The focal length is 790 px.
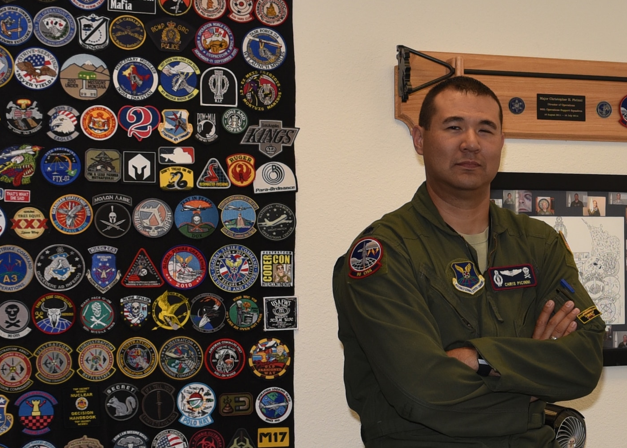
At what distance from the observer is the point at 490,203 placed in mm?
2075

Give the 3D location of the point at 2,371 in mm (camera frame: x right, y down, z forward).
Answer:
(-878, 416, 2242)

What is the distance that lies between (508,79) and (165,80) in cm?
112

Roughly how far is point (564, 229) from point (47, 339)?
5.50 ft

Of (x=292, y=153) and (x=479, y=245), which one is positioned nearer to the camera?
(x=479, y=245)

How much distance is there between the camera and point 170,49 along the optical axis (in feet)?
7.79

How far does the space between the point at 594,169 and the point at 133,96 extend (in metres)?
1.55

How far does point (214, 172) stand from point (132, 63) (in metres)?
0.41

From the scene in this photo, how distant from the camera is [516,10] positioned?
264 cm

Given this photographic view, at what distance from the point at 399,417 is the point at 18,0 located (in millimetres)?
1597

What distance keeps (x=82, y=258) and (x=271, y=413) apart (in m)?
0.74

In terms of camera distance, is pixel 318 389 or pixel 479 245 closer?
pixel 479 245

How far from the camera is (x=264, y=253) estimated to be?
2.42m

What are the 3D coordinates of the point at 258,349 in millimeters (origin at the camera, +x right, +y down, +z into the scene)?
(-167, 381, 2415)

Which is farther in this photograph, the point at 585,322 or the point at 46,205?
the point at 46,205

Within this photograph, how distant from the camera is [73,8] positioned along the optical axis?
232 centimetres

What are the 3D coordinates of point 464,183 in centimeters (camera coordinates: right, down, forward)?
(37, -10, 192)

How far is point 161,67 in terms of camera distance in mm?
2370

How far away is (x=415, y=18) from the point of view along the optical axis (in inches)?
101

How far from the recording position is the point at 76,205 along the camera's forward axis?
2.31 m

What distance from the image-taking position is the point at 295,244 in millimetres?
2449
